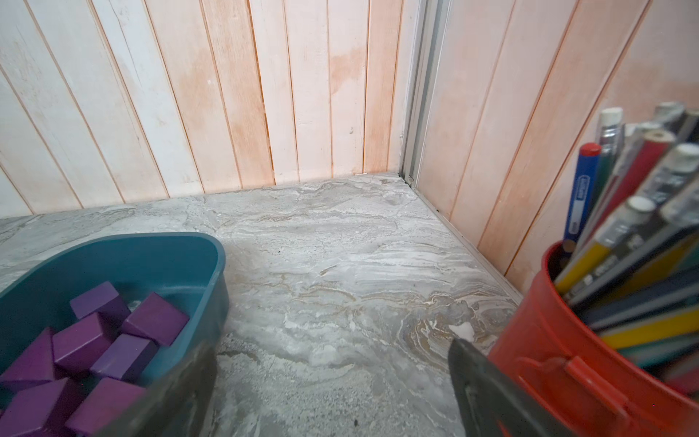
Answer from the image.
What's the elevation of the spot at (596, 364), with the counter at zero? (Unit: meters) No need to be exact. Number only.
0.11

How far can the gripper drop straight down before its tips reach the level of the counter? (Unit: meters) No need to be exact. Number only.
0.12

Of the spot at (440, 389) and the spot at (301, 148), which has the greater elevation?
spot at (301, 148)

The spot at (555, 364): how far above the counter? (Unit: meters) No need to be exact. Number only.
0.09

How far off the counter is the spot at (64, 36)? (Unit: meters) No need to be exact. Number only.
0.22

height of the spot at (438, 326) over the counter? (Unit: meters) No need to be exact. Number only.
0.00

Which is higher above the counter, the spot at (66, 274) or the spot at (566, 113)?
spot at (566, 113)

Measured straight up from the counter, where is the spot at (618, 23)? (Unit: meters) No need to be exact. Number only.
0.22

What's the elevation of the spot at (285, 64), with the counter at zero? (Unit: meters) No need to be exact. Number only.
0.18

